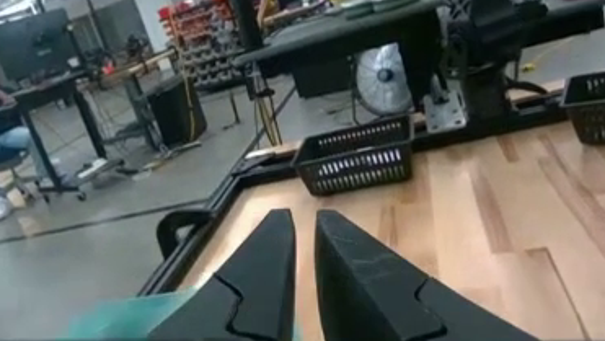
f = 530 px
As far as I can tell, point (x=162, y=129) is 173 in from the camera.
Point (x=542, y=119) lies at a distance from point (x=568, y=314) of about 15 in.
In camera coordinates, point (x=426, y=248) has a depth of 20 in.
Of point (x=38, y=328) and point (x=418, y=237), the camera is farther from point (x=38, y=328).
Point (x=568, y=314) and point (x=483, y=123) differ in depth, and the closer of them is point (x=568, y=314).
The distance from point (x=38, y=328) to point (x=426, y=248) is 93 in.
Measured from the camera, point (x=542, y=119) is 27 in away.
The vector from point (x=162, y=129) to point (x=418, y=237) has a length of 162 in.
